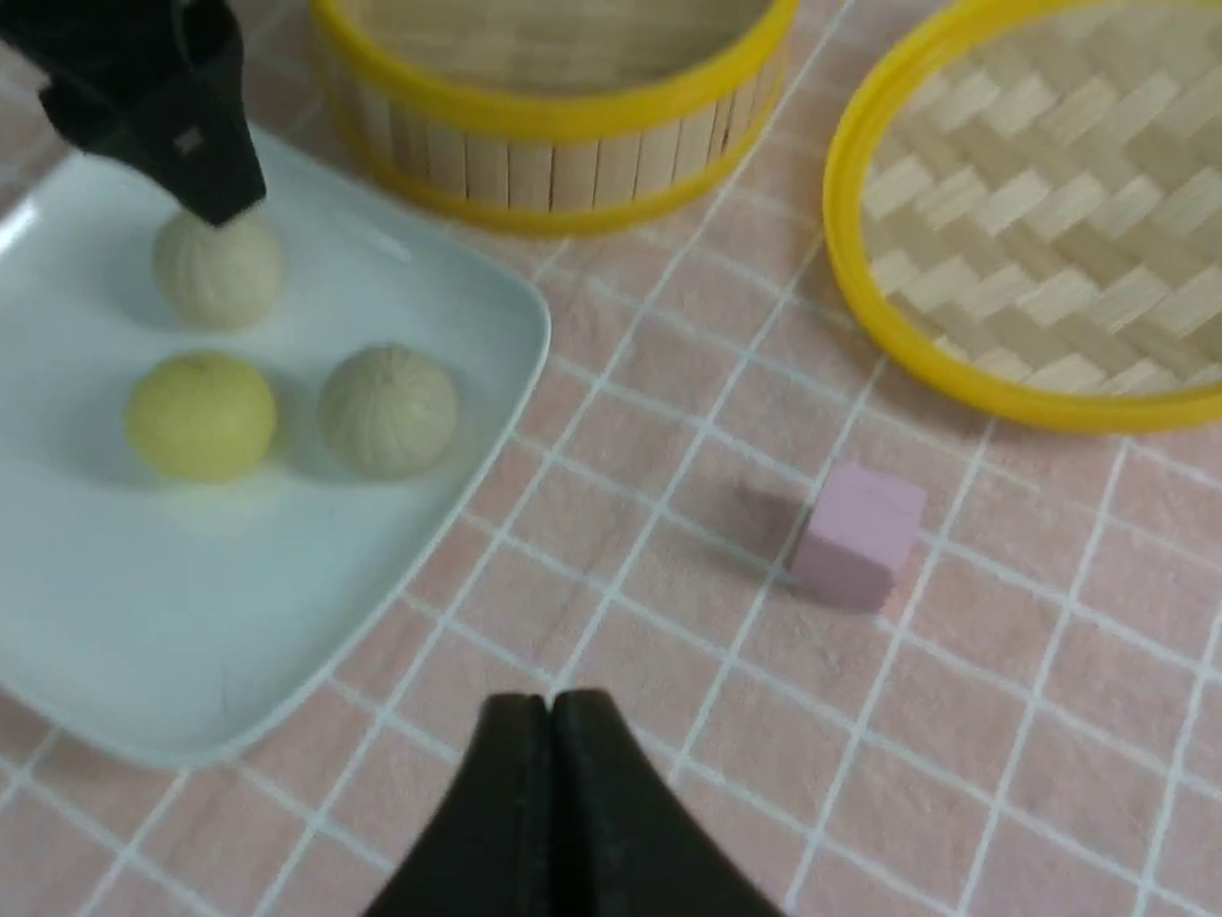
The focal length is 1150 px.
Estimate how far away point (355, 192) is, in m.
0.513
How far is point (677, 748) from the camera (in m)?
0.403
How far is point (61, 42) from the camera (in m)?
0.292
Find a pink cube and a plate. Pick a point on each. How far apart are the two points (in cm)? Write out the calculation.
Pink cube: at (856, 545), depth: about 40.2 cm
Plate: at (153, 603), depth: about 43.2 cm
Difference across the image: about 25.4 cm
Depth difference = 43.2 - 40.2 = 3.0 cm
Straight-line distance = sqrt(difference across the image^2 + depth difference^2) = sqrt(25.4^2 + 3.0^2) = 25.6 cm
